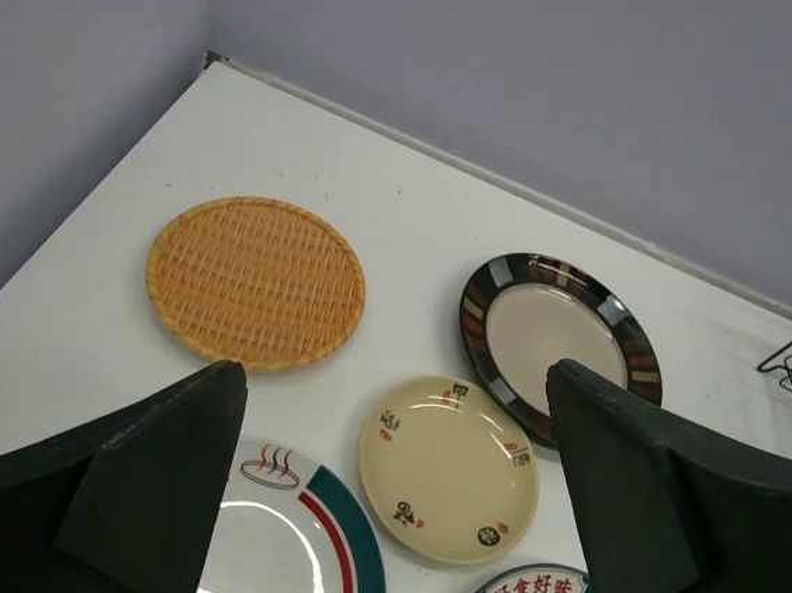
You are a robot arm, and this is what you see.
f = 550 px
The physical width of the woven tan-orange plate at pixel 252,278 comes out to 0.17 metres.
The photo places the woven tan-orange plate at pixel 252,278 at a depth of 0.46 metres.
